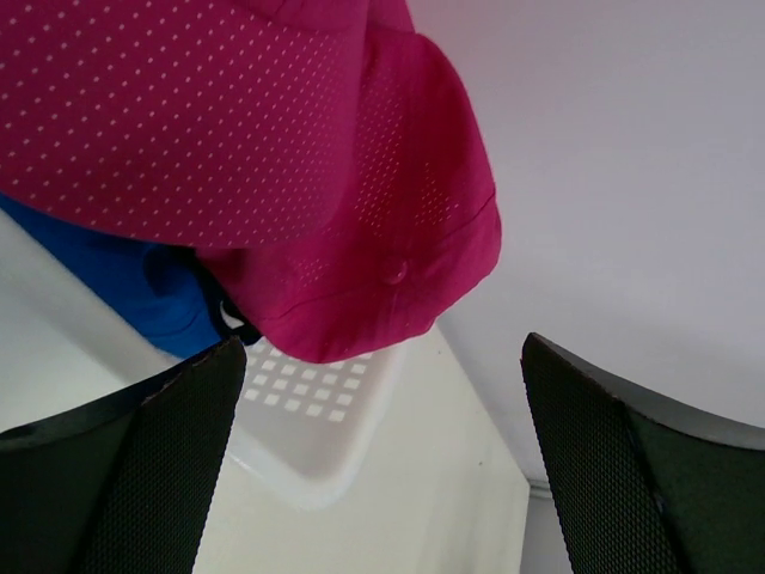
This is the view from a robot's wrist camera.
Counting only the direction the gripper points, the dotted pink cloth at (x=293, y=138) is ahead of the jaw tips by 5.3 centimetres.
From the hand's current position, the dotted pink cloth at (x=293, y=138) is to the left.
